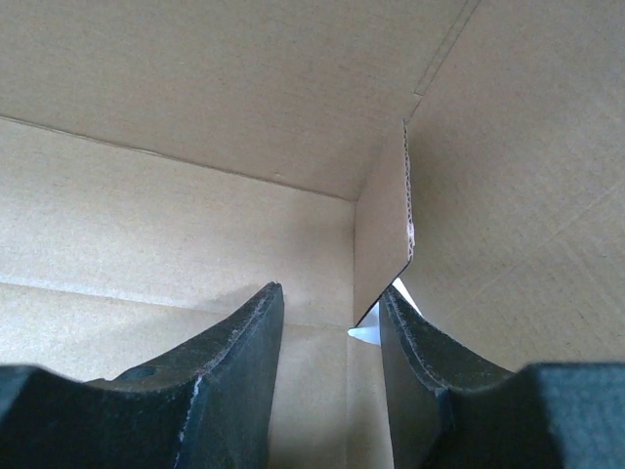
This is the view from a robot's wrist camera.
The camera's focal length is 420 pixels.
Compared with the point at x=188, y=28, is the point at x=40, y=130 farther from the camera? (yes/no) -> Yes.
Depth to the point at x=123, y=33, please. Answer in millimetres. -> 131 millimeters.
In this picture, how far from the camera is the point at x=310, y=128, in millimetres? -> 153 millimeters.
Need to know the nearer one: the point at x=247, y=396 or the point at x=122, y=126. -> The point at x=247, y=396.
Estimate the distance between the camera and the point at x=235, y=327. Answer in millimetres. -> 103 millimeters.
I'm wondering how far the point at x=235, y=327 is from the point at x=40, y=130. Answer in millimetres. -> 116 millimeters.
